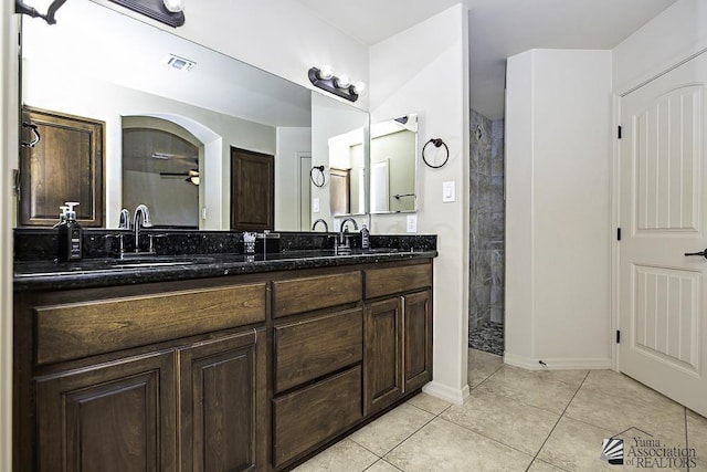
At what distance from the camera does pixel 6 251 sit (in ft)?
2.23

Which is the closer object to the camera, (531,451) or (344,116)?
(531,451)

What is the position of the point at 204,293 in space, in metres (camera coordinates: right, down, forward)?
(-0.49, 0.19, 1.14)

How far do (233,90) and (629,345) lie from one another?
126 inches

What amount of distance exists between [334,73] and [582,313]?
8.67 ft

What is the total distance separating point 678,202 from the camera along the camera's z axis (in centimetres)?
215

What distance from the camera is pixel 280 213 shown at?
2188 millimetres

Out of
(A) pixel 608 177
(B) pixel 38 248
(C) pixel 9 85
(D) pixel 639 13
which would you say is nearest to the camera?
(C) pixel 9 85

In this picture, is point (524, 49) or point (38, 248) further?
point (524, 49)

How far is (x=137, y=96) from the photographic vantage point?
63.4 inches

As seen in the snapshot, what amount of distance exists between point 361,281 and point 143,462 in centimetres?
107

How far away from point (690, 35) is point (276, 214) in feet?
8.94

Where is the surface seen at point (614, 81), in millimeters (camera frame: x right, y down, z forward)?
(2016, -1194, 2656)

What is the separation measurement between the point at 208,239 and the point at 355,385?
1.07 meters

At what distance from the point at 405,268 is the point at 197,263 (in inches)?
45.4

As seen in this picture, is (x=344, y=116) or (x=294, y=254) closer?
(x=294, y=254)

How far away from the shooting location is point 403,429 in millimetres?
1818

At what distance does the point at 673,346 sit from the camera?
2.18 meters

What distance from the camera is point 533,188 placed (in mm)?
2742

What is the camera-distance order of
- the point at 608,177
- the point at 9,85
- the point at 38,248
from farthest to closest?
the point at 608,177 → the point at 38,248 → the point at 9,85

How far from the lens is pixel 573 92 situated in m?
2.72

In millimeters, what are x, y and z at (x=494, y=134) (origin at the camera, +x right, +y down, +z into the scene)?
(1811, -1307, 4426)

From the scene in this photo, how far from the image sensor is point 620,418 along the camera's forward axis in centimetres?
194
